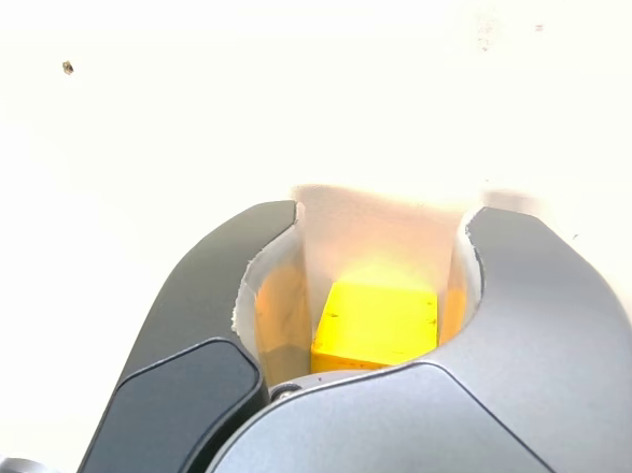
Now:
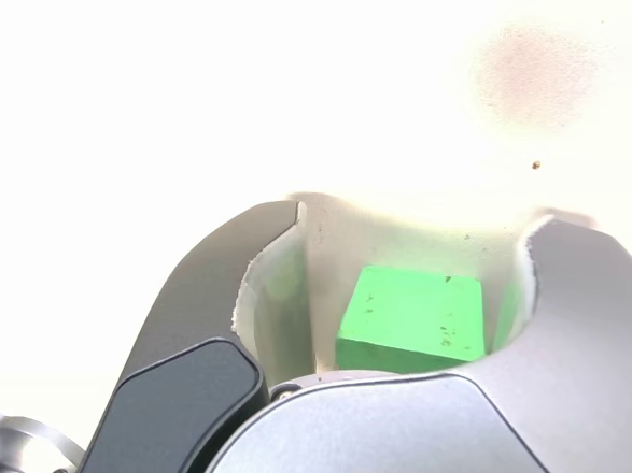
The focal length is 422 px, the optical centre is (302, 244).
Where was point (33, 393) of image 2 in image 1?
[34, 441]
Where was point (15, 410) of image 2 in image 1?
[15, 452]
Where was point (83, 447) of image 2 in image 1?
out of view
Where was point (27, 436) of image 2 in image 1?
out of view
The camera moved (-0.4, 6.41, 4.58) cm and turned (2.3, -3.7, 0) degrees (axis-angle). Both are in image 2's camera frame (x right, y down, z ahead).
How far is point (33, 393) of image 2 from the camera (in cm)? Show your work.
Match in image 1: (34, 441)
Lens distortion: small
Without the rotation = (34, 441) rotated by (-2.3, 3.7, 0) degrees = (66, 454)
Parallax in y = 454 - 393 = 61 px
Pixels from centre = 454 - 244 = 210 px
Depth = (focal length * move down - pixels from centre * move ahead) / parallax = (422 * 6.41 - 210 * 4.58) / 61 = (2705.02 - 961.8) / 61 = 1743.22 / 61 = 28.6 cm
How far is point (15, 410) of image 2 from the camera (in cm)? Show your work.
Match in image 1: (15, 452)
Lens distortion: small
Without the rotation = (15, 452) rotated by (-2.3, 3.7, 0) degrees = (48, 464)
Parallax in y = 464 - 410 = 54 px
Pixels from centre = 464 - 244 = 220 px
Depth = (focal length * move down - pixels from centre * move ahead) / parallax = (422 * 6.41 - 220 * 4.58) / 54 = (2705.02 - 1007.6) / 54 = 1697.42 / 54 = 31.4 cm
